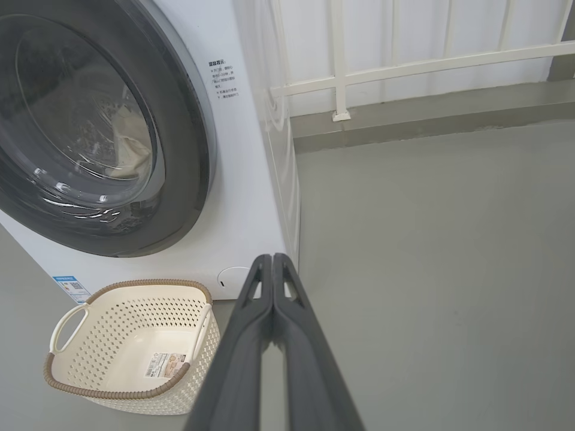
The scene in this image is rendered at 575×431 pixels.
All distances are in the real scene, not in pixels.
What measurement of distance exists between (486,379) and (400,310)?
161mm

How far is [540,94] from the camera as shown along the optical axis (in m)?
1.12

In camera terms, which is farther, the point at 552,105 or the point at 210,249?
the point at 552,105

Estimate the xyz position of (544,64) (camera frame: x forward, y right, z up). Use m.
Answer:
(1.165, 0.990, 0.583)

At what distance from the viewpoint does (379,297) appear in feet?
2.00

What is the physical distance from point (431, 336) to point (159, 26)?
0.61 meters

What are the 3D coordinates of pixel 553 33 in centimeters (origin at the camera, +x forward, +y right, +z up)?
(104.4, 92.8, 63.6)

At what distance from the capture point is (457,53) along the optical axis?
42.42 inches

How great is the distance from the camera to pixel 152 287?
22.16 inches

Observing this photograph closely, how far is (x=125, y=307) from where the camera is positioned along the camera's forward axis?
23.11 inches

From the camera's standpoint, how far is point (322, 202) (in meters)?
0.91

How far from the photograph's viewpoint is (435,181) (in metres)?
0.91

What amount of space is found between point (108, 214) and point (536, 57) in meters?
1.43

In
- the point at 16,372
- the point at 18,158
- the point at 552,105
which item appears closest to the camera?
the point at 18,158

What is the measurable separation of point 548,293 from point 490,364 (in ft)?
0.66

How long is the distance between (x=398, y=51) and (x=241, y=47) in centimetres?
96.1

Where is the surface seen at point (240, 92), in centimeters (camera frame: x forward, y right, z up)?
(35.7, -5.8, 15.2)

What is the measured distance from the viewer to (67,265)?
591 mm

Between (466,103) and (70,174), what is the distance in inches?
51.52

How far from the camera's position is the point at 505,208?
770mm

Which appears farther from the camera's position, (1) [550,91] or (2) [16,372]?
(1) [550,91]

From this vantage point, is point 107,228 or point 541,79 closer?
point 107,228

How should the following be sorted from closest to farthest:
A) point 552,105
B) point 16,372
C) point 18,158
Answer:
point 18,158
point 16,372
point 552,105
